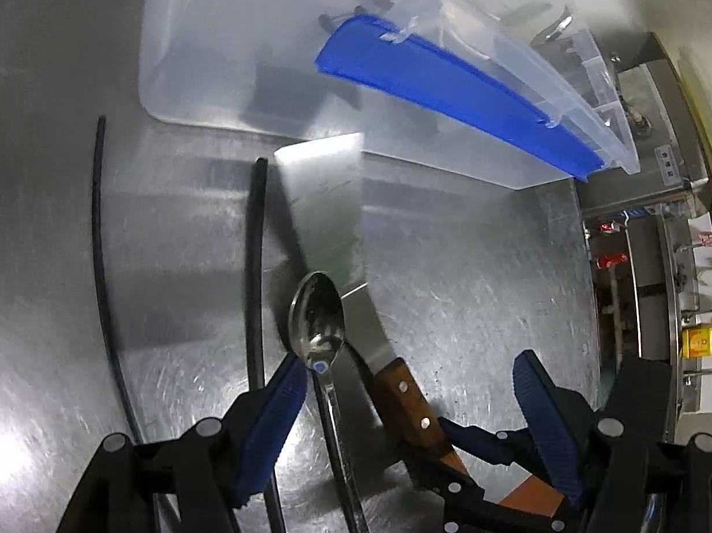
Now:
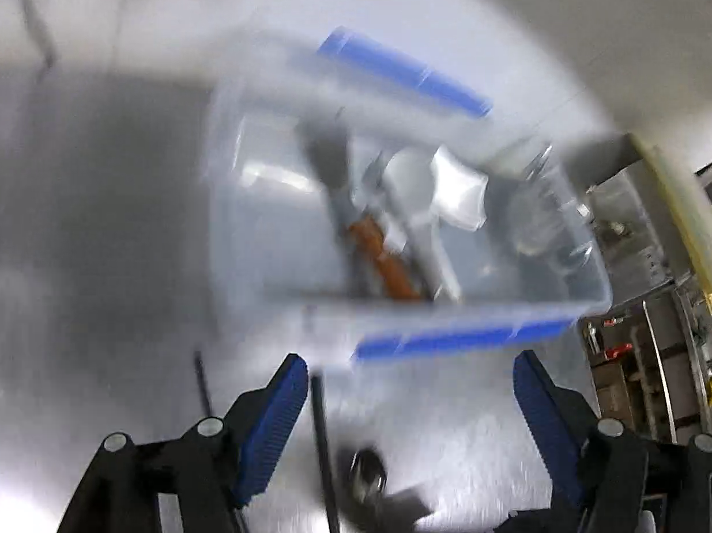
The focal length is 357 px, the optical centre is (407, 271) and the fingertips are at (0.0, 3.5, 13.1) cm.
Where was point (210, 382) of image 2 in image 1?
[111, 176]
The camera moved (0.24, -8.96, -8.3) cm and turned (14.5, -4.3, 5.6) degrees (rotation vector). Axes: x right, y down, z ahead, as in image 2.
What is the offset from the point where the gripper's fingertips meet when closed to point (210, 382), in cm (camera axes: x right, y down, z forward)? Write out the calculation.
Same point in image 1: (111, 176)
Lens distortion: too large to triangulate
Estimated depth ≈ 22.7 cm
Right of the camera ≈ -14.7 cm
Down from the camera ≈ 8.3 cm
Offset = (right, down, depth) - fingertips = (-14.7, 8.3, 22.7) - (0.0, 3.5, 13.1) = (-14.7, 4.8, 9.6) cm
Between the fingers? no
